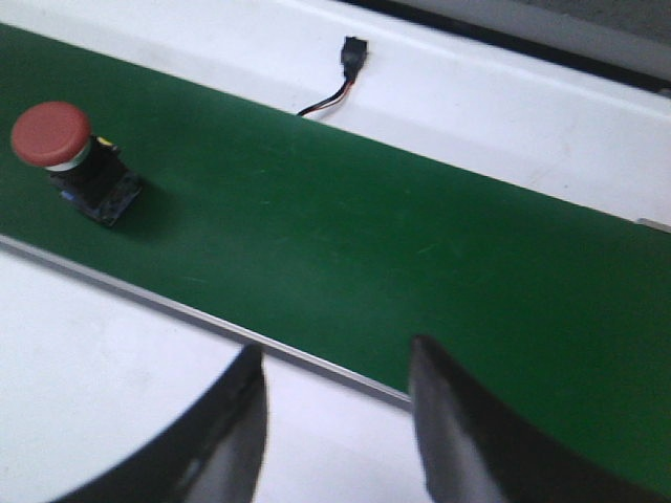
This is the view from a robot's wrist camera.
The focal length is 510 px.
[request] Could you figure out which of the point at (179,172) and the point at (388,116) is farther away?
[reply] the point at (388,116)
[request] Is it the point at (395,203) or the point at (565,198) that's farther from the camera?
[reply] the point at (565,198)
[request] Report the depth value at the point at (385,384).
[reply] 28.3 cm
